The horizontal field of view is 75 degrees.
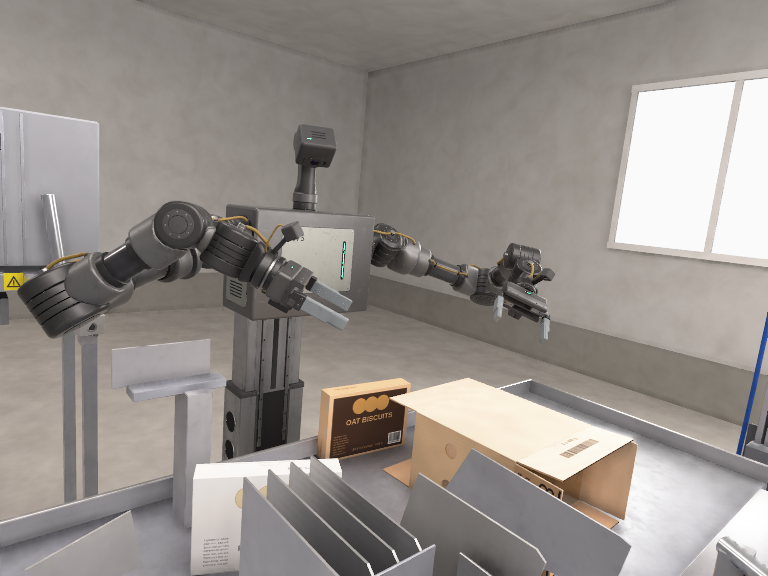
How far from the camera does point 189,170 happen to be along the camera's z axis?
235.50 inches

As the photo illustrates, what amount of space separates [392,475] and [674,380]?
13.649 ft

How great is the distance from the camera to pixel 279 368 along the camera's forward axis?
149.5cm

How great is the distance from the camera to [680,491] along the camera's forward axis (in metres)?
1.076

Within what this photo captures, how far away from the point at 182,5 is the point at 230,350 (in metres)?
3.740

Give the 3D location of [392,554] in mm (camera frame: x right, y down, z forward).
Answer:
(9, 270, 505)

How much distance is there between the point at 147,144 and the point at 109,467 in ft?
13.622

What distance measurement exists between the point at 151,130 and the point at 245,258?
5676mm

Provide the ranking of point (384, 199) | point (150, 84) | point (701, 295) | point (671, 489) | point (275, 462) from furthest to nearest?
point (384, 199) → point (150, 84) → point (701, 295) → point (671, 489) → point (275, 462)

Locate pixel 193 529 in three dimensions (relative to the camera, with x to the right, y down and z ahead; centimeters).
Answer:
(-27.0, 34.2, 70.8)

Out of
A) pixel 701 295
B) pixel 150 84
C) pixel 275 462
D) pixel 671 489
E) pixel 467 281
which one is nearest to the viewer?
pixel 275 462

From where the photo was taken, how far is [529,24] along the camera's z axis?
503.2 cm

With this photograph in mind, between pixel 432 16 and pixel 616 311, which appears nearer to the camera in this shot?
pixel 616 311

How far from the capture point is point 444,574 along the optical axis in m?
0.603

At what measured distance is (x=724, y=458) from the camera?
3.957 ft

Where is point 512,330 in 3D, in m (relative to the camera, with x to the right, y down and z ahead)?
(1.437, 0.475, 5.587)

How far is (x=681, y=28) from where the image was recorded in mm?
4201

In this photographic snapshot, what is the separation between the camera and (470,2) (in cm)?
463.5

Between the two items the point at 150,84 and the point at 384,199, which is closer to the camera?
the point at 150,84

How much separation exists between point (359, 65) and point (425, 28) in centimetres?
186.8

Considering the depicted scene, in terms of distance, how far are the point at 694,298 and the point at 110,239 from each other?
5.855 m

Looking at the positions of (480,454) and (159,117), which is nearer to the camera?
(480,454)

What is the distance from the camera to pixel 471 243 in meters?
6.003
